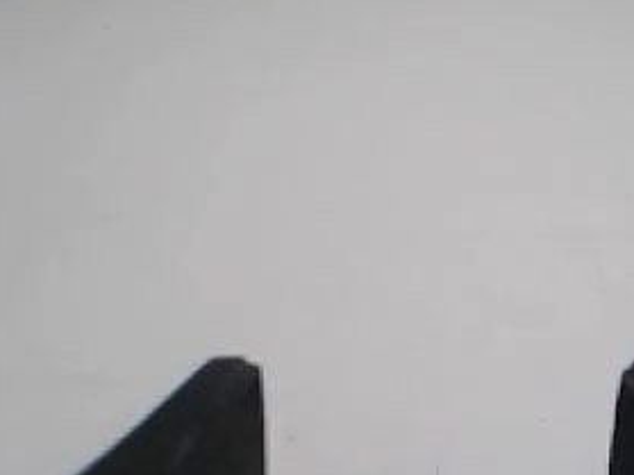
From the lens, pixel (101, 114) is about 58 cm away.
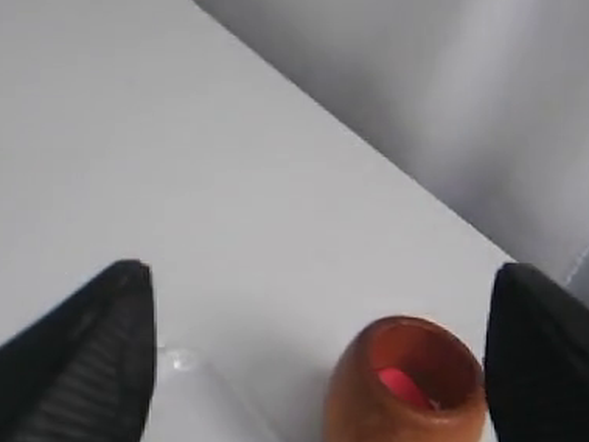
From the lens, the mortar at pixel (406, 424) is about 47 cm away.
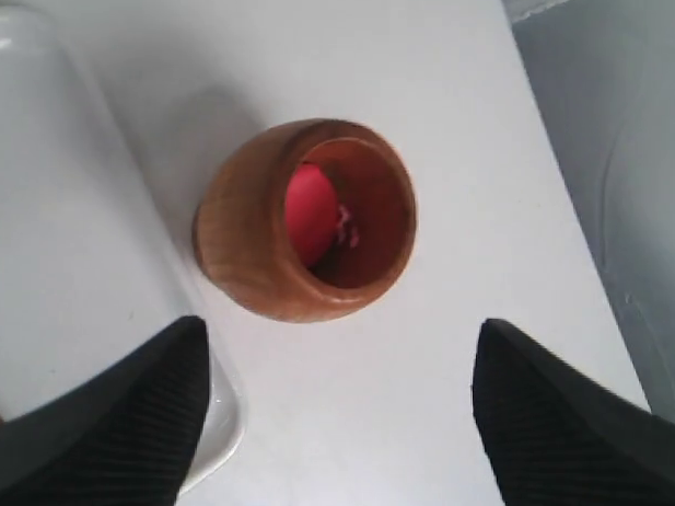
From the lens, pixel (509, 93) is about 49 cm away.
